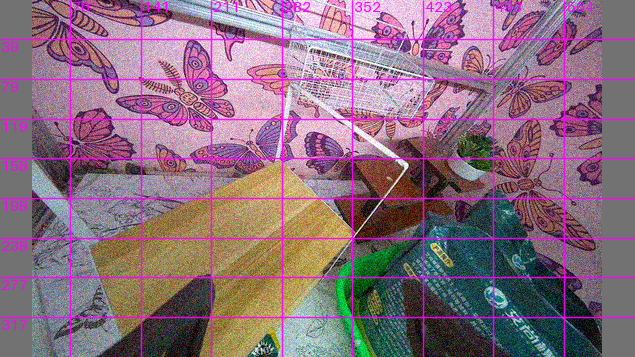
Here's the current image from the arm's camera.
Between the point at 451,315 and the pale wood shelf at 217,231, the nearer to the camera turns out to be the point at 451,315.
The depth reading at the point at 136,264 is 22.6 centimetres.
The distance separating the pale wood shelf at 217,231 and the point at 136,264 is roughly 8.9 centimetres.
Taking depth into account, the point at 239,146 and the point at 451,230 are 52.6 centimetres apart.
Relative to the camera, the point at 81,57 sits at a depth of 37.7 centimetres.
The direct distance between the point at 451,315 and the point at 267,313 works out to 21.3 centimetres.
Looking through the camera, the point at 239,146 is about 58.3 centimetres away.
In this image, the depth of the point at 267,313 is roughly 22.9 centimetres.
